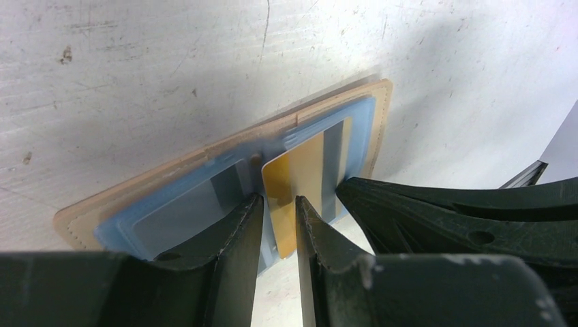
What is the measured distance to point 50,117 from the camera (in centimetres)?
8.6

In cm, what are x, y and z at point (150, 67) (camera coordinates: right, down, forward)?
(-4.4, -3.2, 9.5)

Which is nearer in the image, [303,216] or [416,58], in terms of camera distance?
[303,216]

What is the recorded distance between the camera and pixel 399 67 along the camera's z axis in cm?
16.8

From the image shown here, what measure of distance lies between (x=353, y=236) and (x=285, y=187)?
0.396 ft

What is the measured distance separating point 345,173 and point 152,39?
130 millimetres

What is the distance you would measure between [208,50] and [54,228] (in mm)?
84

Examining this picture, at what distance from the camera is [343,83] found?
0.15 m

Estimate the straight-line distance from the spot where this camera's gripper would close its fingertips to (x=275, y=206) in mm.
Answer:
11

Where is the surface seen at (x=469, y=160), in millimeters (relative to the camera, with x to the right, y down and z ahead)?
(200, -7, 320)

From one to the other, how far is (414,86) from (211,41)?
13.7cm

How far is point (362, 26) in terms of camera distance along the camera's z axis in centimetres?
13.7

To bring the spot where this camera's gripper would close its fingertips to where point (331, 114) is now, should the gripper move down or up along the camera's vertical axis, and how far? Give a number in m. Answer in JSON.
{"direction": "up", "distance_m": 0.044}

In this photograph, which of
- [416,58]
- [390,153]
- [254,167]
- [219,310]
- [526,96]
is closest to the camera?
[219,310]

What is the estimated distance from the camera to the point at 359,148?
0.591 ft

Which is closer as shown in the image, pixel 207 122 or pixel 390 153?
pixel 207 122

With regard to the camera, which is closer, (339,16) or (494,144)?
(339,16)

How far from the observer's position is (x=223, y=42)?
10.4 cm

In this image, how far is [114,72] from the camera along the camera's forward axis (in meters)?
0.09

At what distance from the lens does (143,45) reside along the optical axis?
9.1cm

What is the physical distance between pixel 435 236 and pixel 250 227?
3.40 inches

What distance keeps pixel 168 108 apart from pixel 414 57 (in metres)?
0.14

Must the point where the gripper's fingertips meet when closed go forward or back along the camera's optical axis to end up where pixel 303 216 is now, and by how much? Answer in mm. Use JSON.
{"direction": "back", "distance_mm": 40}

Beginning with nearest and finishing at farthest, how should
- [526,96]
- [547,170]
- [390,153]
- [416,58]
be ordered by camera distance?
[416,58] < [390,153] < [526,96] < [547,170]

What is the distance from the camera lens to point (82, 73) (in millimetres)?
85

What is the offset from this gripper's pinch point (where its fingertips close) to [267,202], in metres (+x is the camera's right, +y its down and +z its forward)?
(-0.005, 0.002, 0.006)

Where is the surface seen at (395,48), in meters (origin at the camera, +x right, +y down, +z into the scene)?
(0.058, -0.064, 0.158)
